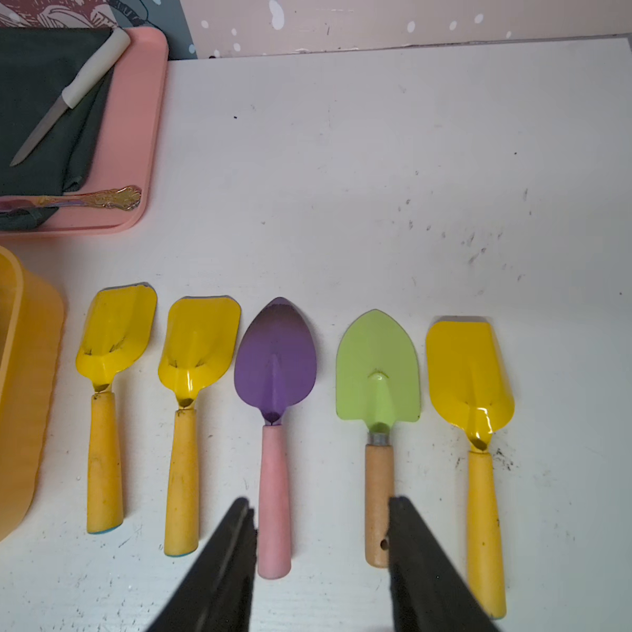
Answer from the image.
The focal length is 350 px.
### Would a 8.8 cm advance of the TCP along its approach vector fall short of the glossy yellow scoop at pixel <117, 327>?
Yes

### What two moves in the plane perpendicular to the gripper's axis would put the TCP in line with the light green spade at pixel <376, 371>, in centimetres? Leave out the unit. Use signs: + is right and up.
[5.0, -9.3]

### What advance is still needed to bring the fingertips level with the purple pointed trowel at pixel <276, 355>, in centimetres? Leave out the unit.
19.9

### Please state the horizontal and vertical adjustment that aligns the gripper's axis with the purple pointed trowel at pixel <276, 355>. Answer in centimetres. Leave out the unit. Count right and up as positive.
[-3.7, -8.1]

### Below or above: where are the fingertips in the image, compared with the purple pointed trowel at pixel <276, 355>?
Below

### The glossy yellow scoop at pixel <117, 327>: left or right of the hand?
left

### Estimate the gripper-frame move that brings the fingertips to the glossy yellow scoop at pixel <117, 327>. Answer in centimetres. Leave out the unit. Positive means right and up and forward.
[-18.5, -6.7, 22.0]

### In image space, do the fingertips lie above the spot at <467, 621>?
Yes

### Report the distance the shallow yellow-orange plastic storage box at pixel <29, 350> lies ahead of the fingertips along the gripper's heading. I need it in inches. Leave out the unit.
7.4

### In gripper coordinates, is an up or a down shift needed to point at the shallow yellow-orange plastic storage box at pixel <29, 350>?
down

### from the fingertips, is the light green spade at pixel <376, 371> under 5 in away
No

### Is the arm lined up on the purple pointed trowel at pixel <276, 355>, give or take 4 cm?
No

